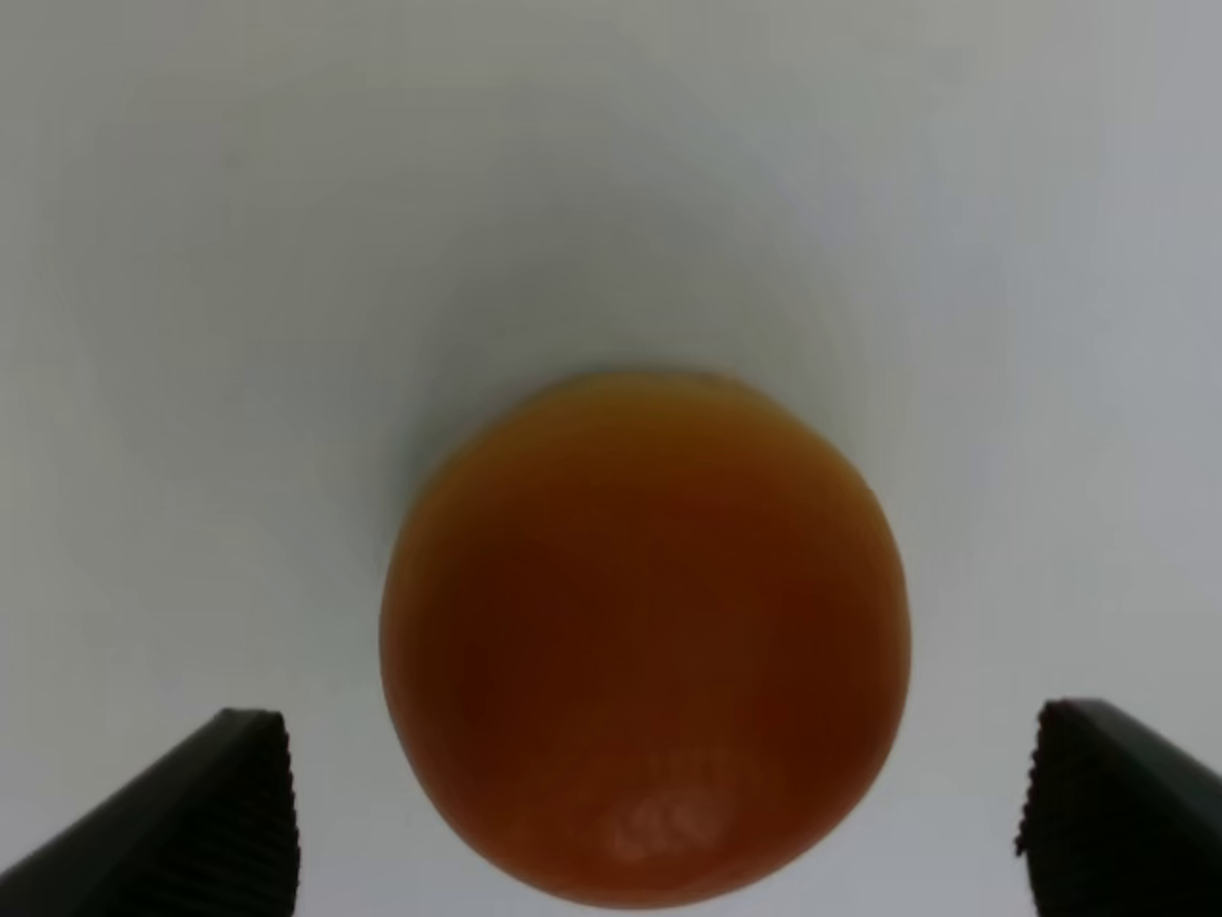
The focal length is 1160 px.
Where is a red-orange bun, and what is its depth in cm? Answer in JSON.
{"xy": [648, 633], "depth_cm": 13.2}
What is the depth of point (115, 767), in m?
0.193
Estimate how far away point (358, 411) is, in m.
0.167
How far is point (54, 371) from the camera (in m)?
0.165
